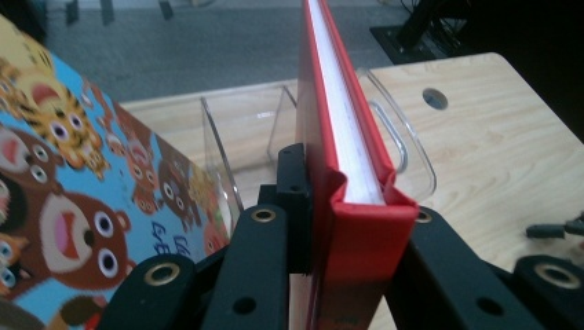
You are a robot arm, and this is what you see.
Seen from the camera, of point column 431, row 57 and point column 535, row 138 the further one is point column 431, row 57.
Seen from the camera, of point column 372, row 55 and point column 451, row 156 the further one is point column 372, row 55.
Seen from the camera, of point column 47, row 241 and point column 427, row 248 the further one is point column 47, row 241.
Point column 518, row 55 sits 1257 mm from the camera.
